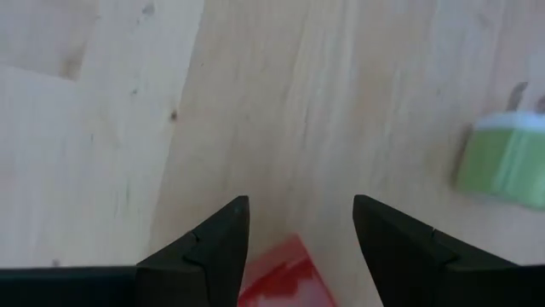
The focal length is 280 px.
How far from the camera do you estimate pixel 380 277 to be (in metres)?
0.085

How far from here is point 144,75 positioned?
0.408ft

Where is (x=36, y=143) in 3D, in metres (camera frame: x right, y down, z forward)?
(-0.106, -0.006, 0.122)

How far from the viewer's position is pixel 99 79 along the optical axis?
0.123 meters

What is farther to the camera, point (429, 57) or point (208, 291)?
point (429, 57)

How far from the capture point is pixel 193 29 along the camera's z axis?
12.5 cm

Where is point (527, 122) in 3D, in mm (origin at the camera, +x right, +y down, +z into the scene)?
(96, -13, 104)

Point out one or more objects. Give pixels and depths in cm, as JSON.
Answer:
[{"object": "red block", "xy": [281, 273], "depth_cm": 12.5}]

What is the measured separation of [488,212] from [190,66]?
158mm

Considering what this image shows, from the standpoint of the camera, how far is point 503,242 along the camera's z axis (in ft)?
0.436

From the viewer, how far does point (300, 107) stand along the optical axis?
0.420ft

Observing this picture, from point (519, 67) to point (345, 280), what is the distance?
5.26 inches

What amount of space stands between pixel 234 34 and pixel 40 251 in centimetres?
13.1

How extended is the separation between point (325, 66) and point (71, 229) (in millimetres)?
137

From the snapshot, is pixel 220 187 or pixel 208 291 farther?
pixel 220 187

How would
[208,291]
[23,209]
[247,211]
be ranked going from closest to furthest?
[208,291], [247,211], [23,209]

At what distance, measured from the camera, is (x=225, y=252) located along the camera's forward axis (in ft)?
0.235

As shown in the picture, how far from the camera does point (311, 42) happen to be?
0.421ft
